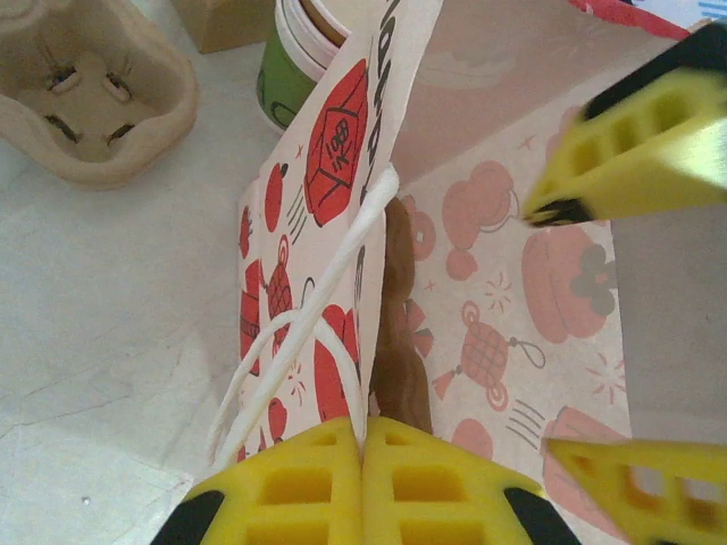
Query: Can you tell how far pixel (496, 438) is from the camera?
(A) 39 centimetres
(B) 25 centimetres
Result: B
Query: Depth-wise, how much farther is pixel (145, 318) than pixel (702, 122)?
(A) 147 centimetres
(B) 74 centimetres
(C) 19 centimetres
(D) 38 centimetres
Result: C
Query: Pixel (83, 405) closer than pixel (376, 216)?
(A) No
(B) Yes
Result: A
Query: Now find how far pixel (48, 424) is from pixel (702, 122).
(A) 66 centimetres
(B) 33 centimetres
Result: B
